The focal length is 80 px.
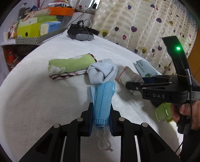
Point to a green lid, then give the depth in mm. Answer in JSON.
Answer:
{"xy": [162, 112], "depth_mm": 152}

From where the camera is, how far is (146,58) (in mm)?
734

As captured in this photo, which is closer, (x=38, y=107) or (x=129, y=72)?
(x=38, y=107)

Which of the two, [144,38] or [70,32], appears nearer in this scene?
[70,32]

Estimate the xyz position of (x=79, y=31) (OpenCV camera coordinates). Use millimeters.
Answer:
(-99, -256, 297)

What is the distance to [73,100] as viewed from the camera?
0.129m

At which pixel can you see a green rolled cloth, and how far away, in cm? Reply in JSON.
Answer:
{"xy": [70, 64], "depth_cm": 13.9}

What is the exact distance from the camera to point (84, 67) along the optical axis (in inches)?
6.41

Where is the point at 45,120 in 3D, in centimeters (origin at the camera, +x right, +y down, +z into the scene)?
(-8.3, 5.4, 8.7)

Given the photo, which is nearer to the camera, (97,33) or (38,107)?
(38,107)

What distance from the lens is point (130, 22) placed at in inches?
19.52

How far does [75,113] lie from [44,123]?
55 millimetres

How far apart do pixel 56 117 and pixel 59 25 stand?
503 millimetres

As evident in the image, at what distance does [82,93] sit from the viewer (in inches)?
5.76

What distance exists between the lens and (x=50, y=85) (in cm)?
12.9

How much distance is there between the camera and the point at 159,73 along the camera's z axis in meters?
0.230

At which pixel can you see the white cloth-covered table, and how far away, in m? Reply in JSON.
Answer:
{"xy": [37, 99], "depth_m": 0.100}

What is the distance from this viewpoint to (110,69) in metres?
0.147

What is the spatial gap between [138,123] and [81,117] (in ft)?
0.430

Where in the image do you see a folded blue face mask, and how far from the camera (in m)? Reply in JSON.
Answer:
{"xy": [104, 99], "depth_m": 0.107}

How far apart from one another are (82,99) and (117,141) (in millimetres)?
100
